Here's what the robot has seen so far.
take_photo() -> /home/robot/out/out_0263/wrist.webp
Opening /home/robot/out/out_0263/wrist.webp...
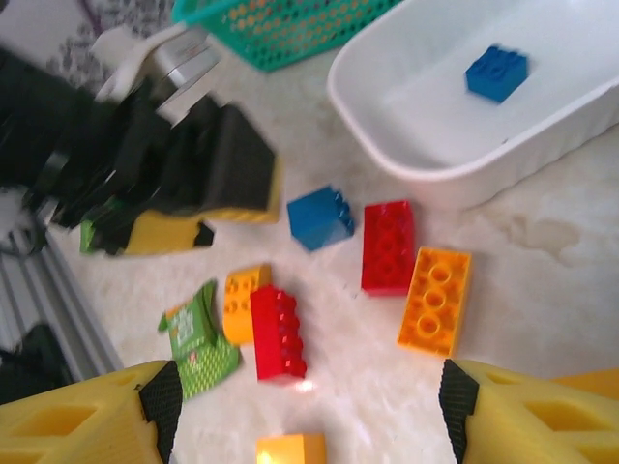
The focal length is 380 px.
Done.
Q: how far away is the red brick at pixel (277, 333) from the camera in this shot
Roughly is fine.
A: In camera coordinates, the red brick at pixel (277, 333) has a depth of 25 centimetres.
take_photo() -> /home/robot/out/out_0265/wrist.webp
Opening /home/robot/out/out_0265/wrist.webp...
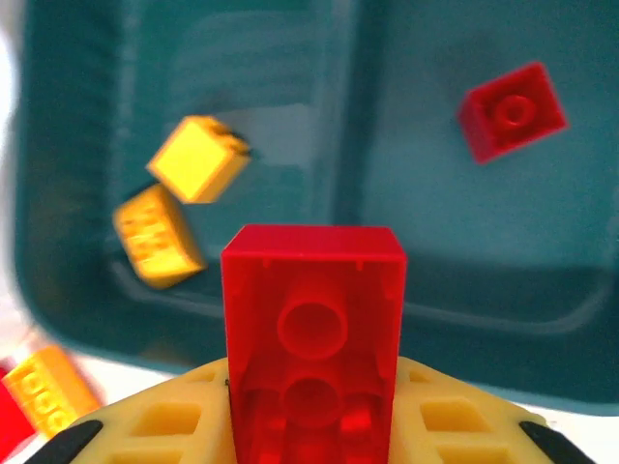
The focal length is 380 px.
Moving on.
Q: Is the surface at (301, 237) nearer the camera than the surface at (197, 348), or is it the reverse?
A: Of the surface at (301, 237) and the surface at (197, 348), nearest the camera position is the surface at (301, 237).
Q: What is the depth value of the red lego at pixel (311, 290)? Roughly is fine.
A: From where the picture was taken, the red lego at pixel (311, 290) is about 7 centimetres away.
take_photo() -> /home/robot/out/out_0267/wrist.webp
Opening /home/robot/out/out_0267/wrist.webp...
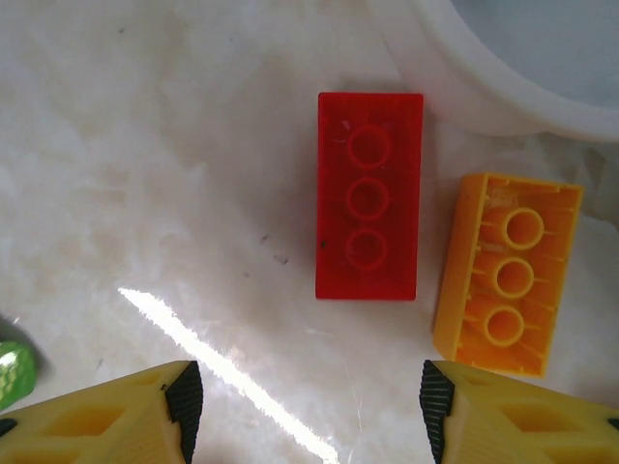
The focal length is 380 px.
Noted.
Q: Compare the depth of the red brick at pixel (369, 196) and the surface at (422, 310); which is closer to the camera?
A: Of the red brick at pixel (369, 196) and the surface at (422, 310), the one in front from the camera's view is the red brick at pixel (369, 196).
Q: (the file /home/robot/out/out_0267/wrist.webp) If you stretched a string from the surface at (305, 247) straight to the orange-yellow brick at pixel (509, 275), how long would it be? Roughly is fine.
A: A string stretched from the surface at (305, 247) to the orange-yellow brick at pixel (509, 275) would measure 7 centimetres.
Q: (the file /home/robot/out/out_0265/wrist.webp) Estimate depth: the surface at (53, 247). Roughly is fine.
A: The range from the camera to the surface at (53, 247) is 22 centimetres.
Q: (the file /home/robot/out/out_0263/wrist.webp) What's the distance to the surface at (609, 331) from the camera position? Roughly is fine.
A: Relative to the camera, the surface at (609, 331) sits at a depth of 20 centimetres.
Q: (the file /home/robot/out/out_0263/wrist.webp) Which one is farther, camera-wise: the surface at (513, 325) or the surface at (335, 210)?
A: Looking at the surface at (513, 325) and the surface at (335, 210), the one further back is the surface at (335, 210).
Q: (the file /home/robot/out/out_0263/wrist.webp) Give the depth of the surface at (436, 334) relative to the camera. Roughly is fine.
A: The surface at (436, 334) sits 22 centimetres from the camera.
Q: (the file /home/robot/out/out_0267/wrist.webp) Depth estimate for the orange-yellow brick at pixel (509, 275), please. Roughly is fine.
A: From where the picture was taken, the orange-yellow brick at pixel (509, 275) is about 13 centimetres away.
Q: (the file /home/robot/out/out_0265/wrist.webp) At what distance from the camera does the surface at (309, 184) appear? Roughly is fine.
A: The distance between the lens and the surface at (309, 184) is 23 centimetres.
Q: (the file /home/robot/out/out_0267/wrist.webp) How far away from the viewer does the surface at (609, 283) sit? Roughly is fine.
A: The surface at (609, 283) appears at a camera distance of 14 centimetres.
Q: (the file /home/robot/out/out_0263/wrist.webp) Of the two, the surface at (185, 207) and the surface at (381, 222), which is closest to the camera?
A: Between the surface at (185, 207) and the surface at (381, 222), the lens is nearest to the surface at (185, 207).
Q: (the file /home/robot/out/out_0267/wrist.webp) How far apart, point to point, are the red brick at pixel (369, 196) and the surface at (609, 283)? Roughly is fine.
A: Between the red brick at pixel (369, 196) and the surface at (609, 283), the distance is 10 centimetres.
